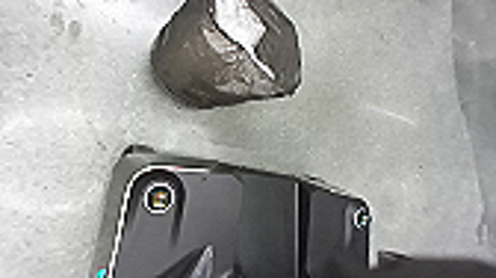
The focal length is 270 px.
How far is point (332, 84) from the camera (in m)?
1.103
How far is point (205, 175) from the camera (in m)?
0.537
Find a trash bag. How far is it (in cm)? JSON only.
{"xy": [196, 69], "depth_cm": 59.1}
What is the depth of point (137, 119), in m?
0.738
